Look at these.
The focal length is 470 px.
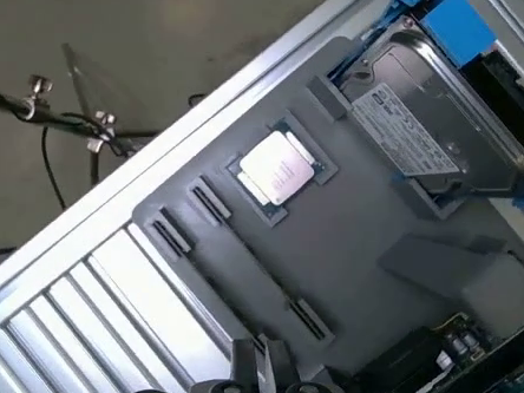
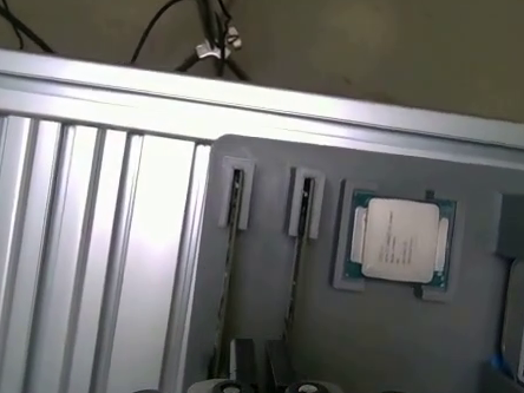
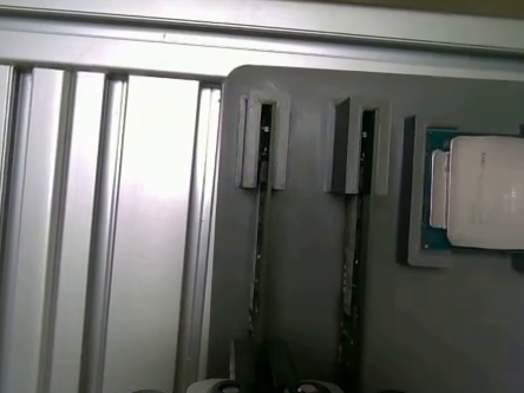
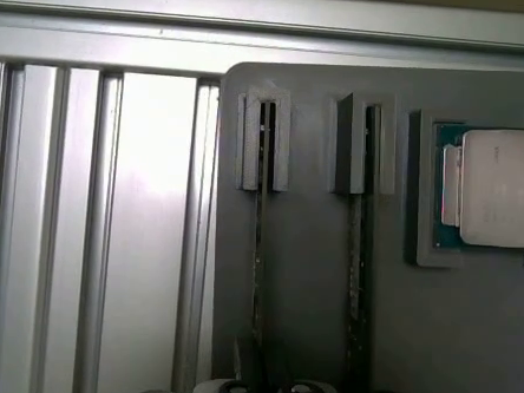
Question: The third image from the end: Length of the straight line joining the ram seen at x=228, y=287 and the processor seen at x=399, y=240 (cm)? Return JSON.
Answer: {"result_cm": 9.3}

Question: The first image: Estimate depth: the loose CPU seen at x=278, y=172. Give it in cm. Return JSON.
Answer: {"result_cm": 32.5}

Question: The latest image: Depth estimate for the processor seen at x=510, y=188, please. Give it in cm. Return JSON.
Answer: {"result_cm": 17.1}

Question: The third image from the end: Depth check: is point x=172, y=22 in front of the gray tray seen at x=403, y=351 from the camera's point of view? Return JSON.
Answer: {"result": false}

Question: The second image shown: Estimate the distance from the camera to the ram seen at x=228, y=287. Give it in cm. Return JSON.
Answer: {"result_cm": 25.3}

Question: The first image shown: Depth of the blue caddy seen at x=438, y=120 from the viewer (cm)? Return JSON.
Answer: {"result_cm": 22.7}

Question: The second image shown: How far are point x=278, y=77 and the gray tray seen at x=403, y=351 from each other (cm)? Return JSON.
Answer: {"result_cm": 90.7}

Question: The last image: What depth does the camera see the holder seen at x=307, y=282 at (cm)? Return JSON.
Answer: {"result_cm": 17.8}

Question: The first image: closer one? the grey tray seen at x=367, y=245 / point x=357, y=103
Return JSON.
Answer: {"result": "point x=357, y=103"}

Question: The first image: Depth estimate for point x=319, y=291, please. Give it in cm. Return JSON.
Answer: {"result_cm": 34.0}

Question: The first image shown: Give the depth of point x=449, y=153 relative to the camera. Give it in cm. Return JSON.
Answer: {"result_cm": 24.3}

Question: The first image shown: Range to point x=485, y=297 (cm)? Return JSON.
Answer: {"result_cm": 20.8}

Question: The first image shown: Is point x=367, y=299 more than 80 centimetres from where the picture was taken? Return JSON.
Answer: {"result": false}

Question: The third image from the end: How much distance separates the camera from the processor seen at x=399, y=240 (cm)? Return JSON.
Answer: {"result_cm": 24.8}

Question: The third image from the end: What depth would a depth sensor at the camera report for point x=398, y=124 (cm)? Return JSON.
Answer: {"result_cm": 27.0}

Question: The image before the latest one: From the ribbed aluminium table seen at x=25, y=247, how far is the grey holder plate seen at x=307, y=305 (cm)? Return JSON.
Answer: {"result_cm": 11.9}

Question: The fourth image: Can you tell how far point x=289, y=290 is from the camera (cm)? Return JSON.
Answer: {"result_cm": 17.8}

